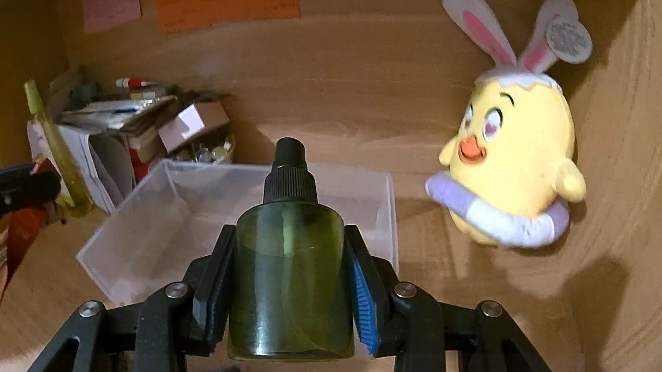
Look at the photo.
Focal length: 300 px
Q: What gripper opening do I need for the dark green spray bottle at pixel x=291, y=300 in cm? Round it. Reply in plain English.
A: Approximately 4 cm.
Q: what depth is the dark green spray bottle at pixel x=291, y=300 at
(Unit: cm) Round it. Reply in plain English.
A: 8 cm or so.
